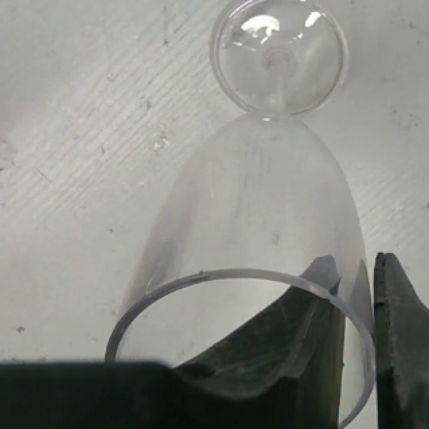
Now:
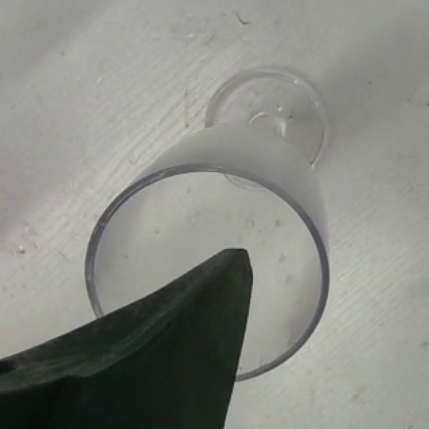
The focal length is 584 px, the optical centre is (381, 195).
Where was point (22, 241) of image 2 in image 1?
out of view
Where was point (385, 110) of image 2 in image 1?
[367, 31]
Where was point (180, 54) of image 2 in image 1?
out of view
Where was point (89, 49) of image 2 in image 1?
out of view
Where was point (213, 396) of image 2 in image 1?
on the gripper
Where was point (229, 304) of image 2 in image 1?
on the gripper
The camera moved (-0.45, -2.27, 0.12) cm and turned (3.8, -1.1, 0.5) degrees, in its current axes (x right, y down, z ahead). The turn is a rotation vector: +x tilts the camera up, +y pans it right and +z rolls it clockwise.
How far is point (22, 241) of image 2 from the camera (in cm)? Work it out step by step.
In image 1: out of view, so can't triangulate
Depth ≈ 32.3 cm
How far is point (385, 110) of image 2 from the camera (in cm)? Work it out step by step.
In image 1: (367, 31)
Lens distortion: small
Without the rotation = (367, 31) rotated by (-3.8, 1.1, -0.5) degrees = (377, 72)
Disparity in y = 72 - 110 = -38 px
Pixels from centre = 72 - 195 = -123 px
Depth = (focal length × move down - pixels from centre × move ahead) / disparity = (584 × (-2.27) - (-123) × 0.12) / (-38) = (-1325.68 - (-14.76)) / (-38) = -1310.92 / (-38) = 34.5 cm
